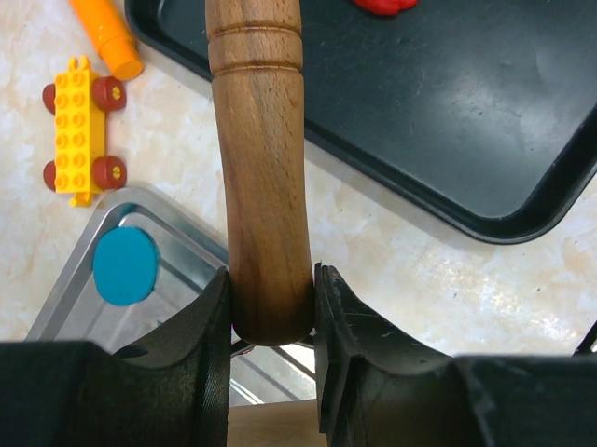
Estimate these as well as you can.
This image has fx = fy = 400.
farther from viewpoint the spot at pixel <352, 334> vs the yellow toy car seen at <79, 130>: The yellow toy car seen at <79, 130>
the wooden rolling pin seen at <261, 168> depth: 11.6 cm
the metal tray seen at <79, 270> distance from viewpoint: 32.9 cm
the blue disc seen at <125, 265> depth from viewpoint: 32.1 cm
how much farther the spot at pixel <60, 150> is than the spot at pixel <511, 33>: 4.2 cm
